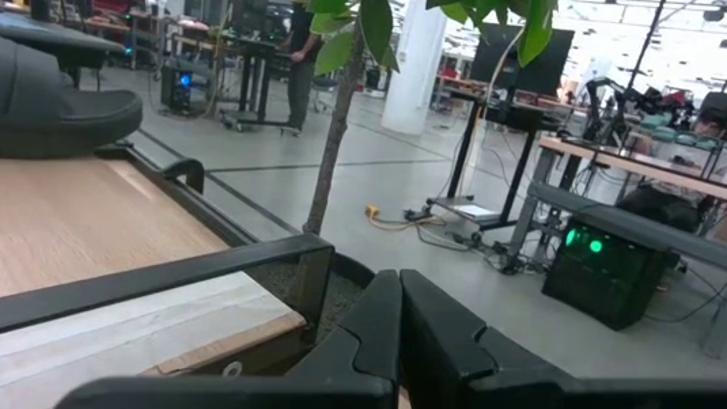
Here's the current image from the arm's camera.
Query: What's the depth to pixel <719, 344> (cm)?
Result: It's 235.3 centimetres away.
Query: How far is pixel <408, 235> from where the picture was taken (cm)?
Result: I'd say 302.5 centimetres.
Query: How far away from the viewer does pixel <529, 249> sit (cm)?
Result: 302.6 centimetres, roughly.
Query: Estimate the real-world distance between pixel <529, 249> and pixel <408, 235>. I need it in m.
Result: My estimate is 0.831 metres.
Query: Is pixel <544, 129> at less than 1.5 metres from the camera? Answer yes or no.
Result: No
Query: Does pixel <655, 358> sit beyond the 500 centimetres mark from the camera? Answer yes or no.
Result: No
